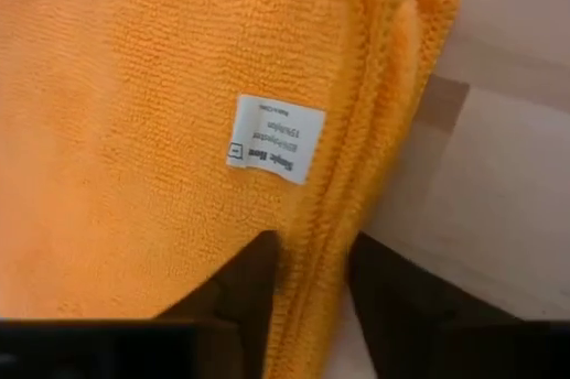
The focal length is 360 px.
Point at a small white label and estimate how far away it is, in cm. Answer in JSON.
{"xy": [277, 138], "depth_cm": 10.2}
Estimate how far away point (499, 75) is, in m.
0.091
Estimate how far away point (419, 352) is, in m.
0.064
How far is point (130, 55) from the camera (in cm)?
12.0
